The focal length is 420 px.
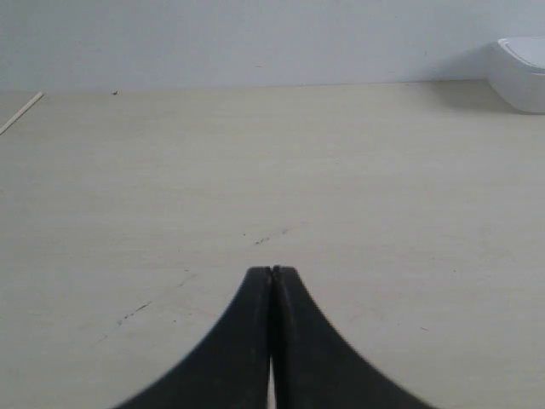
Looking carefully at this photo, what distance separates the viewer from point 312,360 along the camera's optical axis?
0.236 ft

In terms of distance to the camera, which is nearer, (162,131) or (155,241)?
(155,241)

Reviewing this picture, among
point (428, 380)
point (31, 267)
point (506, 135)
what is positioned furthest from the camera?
point (506, 135)

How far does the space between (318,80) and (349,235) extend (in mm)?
343

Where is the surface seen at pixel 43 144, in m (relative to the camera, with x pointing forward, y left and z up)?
(0.533, 0.286, 0.052)

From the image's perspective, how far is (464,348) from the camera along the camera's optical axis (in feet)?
0.935

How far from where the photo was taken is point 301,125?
55.0 cm

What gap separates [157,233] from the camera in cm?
38.9

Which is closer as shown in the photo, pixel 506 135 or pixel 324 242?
pixel 324 242

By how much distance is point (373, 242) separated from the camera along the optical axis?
1.213 ft

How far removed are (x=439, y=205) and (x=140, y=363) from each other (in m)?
0.297

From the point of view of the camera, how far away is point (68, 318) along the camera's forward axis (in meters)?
0.316

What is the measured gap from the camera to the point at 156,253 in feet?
1.206

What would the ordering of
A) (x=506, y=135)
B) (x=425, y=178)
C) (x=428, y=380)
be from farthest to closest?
(x=506, y=135)
(x=425, y=178)
(x=428, y=380)

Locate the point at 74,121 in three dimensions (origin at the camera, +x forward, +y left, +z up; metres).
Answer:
(0.581, 0.270, 0.088)

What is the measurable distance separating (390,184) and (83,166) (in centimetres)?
34.6

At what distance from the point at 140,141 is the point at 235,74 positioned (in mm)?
194

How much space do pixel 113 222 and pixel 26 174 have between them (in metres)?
0.153

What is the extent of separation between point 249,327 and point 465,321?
0.270 metres

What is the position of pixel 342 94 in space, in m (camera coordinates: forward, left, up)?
(0.628, -0.107, 0.137)

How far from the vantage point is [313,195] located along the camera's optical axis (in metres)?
0.427

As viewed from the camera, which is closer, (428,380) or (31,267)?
(428,380)

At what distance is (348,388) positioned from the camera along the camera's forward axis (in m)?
0.064
